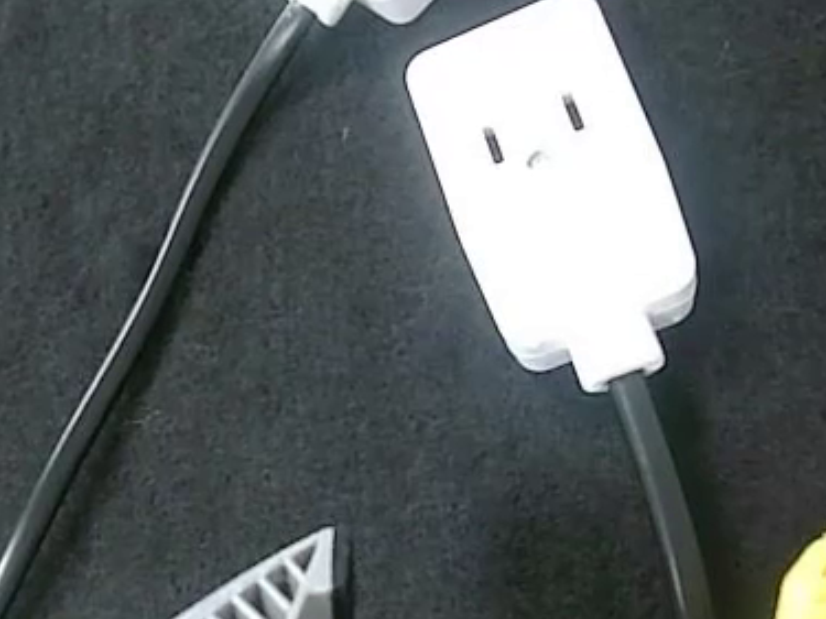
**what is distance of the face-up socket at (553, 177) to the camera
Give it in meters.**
~0.143m

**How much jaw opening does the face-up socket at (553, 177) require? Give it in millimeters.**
~30mm

